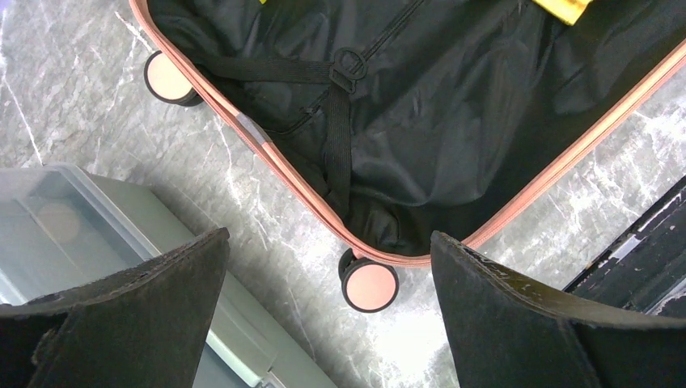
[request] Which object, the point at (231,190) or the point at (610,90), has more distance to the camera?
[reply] the point at (231,190)
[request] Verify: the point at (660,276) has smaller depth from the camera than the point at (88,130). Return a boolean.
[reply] true
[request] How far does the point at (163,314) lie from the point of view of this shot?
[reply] ~3.8 inches
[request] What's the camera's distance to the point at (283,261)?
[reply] ~15.4 inches
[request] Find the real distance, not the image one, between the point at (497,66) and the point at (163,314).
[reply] ~14.1 inches
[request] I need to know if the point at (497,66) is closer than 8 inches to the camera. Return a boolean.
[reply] false
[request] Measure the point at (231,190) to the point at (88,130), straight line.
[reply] ~7.8 inches
